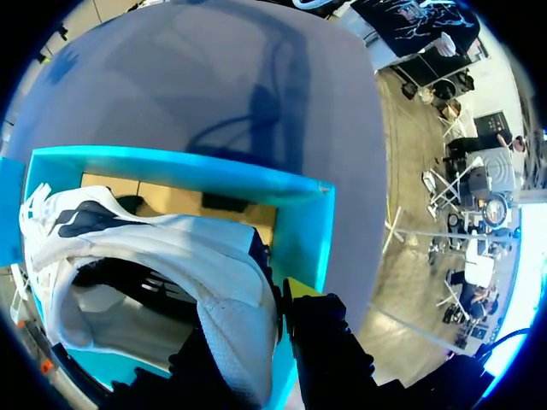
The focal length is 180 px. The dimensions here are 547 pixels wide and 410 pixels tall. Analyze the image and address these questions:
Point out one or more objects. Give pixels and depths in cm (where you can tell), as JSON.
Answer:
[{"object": "white heel collar", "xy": [232, 317]}, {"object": "box wall", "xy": [308, 222], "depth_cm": 16.0}]

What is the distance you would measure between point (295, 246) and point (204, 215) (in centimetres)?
13.4

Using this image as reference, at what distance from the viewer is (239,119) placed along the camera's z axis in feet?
0.849

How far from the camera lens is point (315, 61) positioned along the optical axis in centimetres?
30.2

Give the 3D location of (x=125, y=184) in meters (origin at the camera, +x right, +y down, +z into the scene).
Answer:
(-0.223, -0.038, 0.206)

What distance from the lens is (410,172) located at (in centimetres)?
144.3

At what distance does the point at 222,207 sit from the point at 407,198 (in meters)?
1.821

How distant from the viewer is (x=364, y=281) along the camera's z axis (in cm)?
31.2

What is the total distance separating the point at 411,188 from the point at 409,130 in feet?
2.354

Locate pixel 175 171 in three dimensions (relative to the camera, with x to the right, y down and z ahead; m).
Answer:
(-0.080, -0.031, 0.133)

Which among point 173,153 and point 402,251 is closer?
point 173,153

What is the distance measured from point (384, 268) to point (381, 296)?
0.305 metres

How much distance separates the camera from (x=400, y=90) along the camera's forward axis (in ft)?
4.967

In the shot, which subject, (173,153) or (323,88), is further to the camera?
(323,88)

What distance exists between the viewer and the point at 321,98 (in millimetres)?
298

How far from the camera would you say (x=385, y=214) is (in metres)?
0.329

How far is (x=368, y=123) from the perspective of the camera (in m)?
0.327

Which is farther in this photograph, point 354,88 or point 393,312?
point 393,312
